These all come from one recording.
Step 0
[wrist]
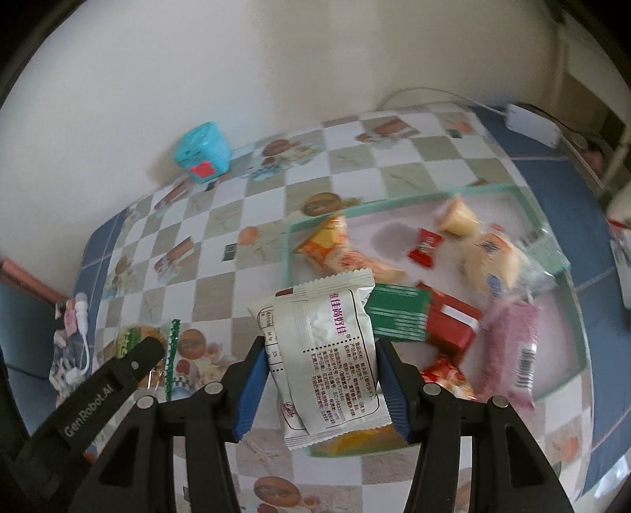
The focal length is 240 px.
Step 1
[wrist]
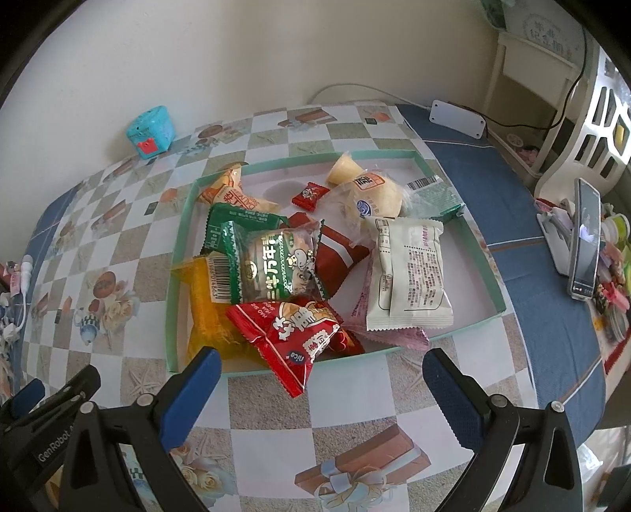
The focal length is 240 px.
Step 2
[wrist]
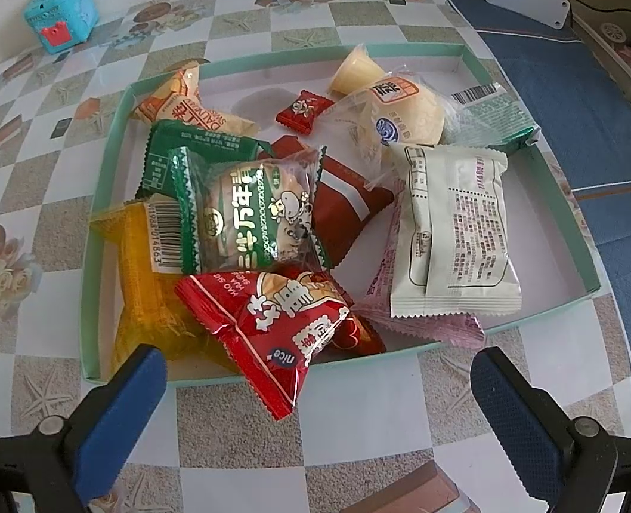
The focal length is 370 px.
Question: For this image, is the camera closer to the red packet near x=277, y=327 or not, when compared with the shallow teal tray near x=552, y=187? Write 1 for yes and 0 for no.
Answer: 1

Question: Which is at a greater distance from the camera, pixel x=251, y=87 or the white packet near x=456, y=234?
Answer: pixel x=251, y=87

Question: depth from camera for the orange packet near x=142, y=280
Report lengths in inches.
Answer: 6.5 inches

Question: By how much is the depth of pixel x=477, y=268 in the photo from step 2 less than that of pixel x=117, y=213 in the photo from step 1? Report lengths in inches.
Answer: 5.7 inches

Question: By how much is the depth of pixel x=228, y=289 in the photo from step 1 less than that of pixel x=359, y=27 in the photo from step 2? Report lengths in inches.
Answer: 6.0 inches

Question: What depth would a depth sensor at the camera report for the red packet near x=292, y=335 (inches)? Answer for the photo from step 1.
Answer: 5.9 inches

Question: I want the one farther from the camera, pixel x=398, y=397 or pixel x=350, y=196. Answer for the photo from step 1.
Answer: pixel x=350, y=196

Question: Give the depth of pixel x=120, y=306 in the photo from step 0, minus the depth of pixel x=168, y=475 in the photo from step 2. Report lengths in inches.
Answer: 7.0 inches

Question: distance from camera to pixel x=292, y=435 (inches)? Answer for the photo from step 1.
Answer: 6.3 inches

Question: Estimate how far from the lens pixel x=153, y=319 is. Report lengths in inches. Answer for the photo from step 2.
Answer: 6.3 inches

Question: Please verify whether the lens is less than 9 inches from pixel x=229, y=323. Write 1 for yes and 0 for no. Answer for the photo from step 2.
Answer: 1

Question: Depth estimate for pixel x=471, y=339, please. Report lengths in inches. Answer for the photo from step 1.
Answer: 7.4 inches

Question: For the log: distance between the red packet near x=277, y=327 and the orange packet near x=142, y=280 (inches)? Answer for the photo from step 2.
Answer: 2.9 inches

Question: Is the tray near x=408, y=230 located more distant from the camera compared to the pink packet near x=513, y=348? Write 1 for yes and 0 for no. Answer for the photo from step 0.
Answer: 1

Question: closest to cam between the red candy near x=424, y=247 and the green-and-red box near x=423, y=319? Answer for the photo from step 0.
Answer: the green-and-red box

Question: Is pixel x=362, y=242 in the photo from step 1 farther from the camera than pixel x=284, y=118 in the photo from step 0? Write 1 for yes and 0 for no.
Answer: 0

